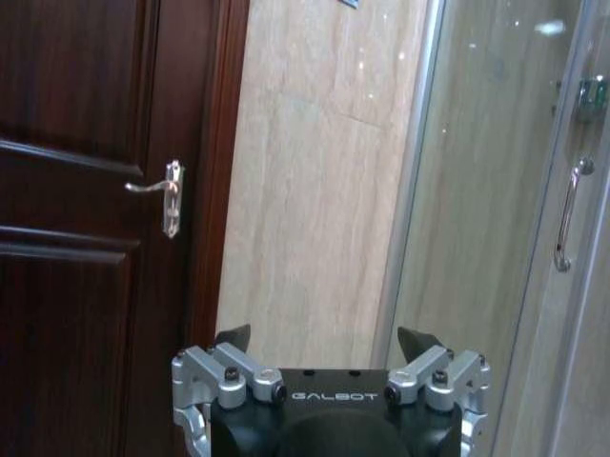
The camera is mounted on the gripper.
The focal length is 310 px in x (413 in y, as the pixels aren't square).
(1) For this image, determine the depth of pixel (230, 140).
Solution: Approximately 70.4 cm
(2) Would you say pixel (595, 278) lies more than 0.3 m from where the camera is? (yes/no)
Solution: Yes
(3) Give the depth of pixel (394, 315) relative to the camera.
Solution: Approximately 91.1 cm
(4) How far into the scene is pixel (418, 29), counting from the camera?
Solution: Approximately 87.9 cm
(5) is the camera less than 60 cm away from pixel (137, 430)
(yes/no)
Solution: No
